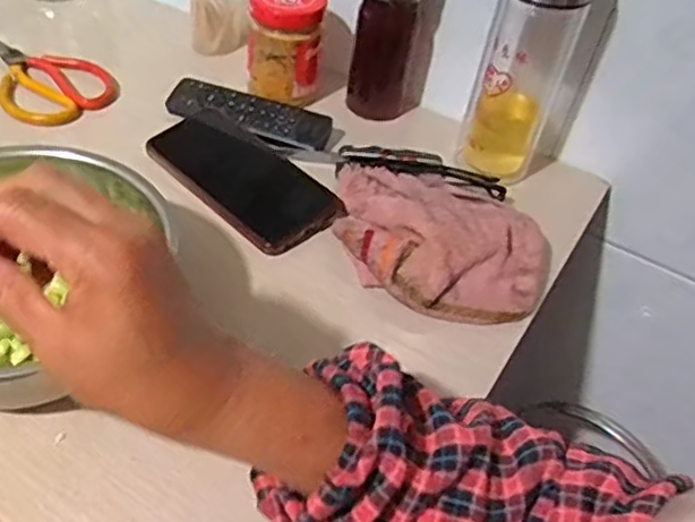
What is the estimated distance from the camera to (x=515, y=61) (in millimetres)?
567

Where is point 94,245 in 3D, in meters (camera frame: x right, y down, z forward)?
(-0.097, -0.006, 0.265)

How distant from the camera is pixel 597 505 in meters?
0.363

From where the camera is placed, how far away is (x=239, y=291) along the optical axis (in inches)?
19.81

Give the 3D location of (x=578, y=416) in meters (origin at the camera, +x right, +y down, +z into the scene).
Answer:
(0.224, 0.152, 0.724)

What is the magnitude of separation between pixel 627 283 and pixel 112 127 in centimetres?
50.8

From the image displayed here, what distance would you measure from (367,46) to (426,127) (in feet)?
0.333

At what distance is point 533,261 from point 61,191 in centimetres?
35.5

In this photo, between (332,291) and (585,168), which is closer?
(332,291)

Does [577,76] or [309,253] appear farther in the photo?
[577,76]

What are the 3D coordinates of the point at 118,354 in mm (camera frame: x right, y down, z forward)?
(-88, 36, 268)

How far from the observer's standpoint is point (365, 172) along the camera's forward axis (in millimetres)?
584

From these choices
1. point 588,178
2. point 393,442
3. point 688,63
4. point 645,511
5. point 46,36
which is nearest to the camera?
point 393,442

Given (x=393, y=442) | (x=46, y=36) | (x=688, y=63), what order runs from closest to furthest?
1. (x=393, y=442)
2. (x=688, y=63)
3. (x=46, y=36)

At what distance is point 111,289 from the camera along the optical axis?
0.266 meters

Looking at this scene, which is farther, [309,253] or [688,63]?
[688,63]

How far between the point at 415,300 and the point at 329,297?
0.060 metres

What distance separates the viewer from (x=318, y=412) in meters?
0.330

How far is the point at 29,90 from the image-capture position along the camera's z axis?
0.638m

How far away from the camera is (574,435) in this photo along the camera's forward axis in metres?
0.730

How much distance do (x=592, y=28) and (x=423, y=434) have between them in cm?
35.8

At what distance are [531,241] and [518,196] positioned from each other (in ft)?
0.281

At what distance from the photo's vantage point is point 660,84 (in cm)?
60.5
